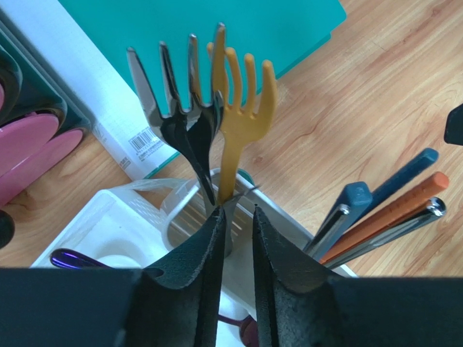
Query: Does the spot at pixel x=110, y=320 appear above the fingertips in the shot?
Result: No.
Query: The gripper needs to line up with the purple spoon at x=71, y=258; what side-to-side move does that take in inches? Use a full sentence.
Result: For the fingers to line up with the purple spoon at x=71, y=258, the hand should shift 3.8in to the left.
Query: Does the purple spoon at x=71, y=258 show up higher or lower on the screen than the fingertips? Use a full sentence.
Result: In the frame, the purple spoon at x=71, y=258 appears lower than the fingertips.
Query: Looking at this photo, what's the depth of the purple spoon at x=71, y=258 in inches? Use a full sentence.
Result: The camera sees the purple spoon at x=71, y=258 at a depth of 7.0in.
